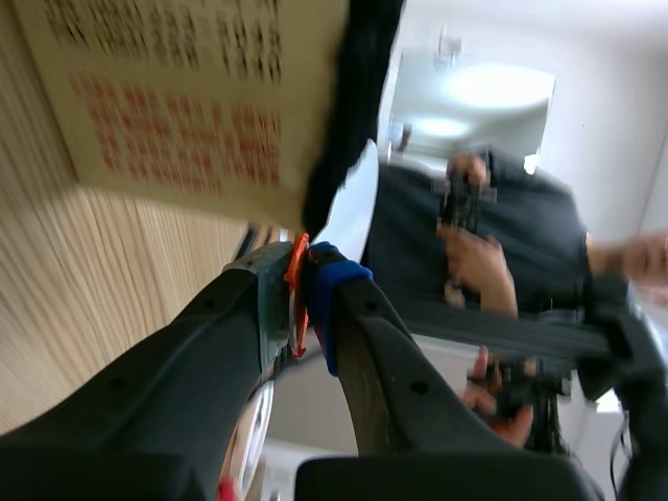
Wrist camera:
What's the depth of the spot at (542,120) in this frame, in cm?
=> 253.8
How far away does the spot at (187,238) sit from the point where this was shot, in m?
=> 0.286
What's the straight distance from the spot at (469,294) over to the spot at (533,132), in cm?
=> 218.5
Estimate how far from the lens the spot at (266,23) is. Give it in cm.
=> 10.9
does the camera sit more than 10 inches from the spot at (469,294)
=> yes
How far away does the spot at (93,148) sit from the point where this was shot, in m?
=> 0.151
